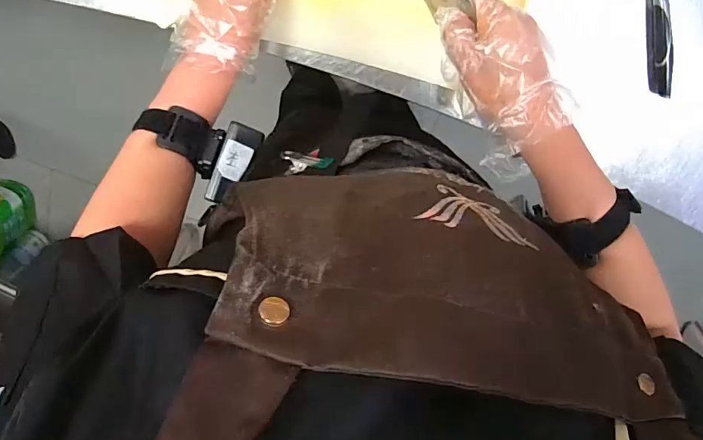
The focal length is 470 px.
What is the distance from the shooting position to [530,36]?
0.281 m

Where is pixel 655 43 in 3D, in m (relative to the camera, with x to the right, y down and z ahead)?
(0.376, -0.198, 0.442)

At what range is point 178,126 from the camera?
0.337 metres

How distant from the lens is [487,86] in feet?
0.959

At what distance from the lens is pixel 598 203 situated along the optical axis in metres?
0.292

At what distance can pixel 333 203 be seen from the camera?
0.242 metres

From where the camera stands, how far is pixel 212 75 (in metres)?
0.361

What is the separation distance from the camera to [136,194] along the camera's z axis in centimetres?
30.6

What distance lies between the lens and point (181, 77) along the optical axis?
353mm

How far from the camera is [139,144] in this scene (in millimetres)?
328
